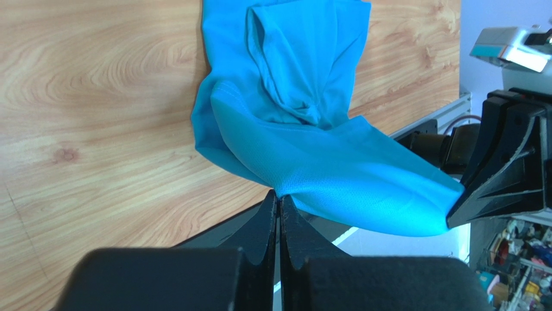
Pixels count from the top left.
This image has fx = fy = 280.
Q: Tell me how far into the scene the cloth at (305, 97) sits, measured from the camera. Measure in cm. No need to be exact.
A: From where the picture was taken, the cloth at (305, 97) is about 34 centimetres away.
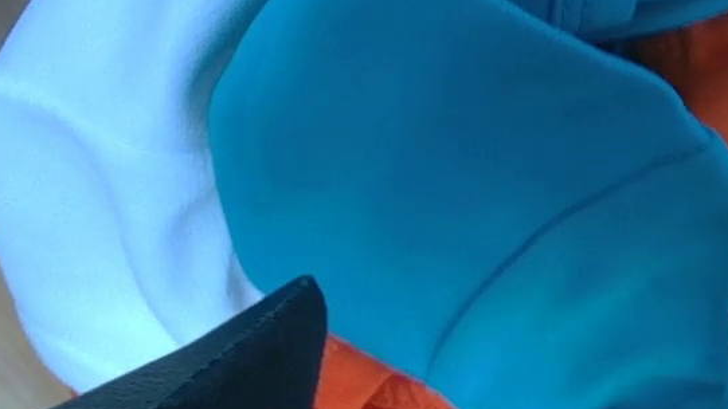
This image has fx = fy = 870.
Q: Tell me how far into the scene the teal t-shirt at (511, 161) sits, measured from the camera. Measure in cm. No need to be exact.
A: From where the picture was taken, the teal t-shirt at (511, 161) is about 14 centimetres away.
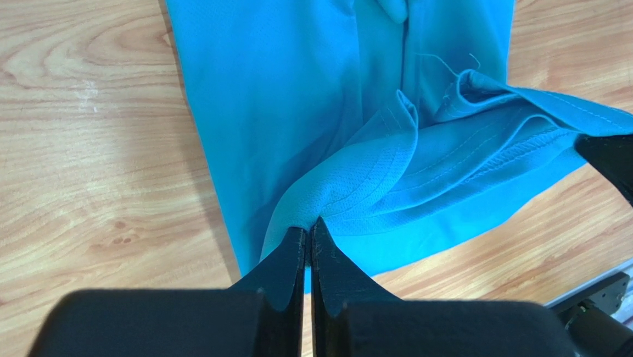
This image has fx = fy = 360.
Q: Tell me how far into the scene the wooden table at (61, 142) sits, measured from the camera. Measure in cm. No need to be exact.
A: From where the picture was taken, the wooden table at (61, 142) is about 18 centimetres away.
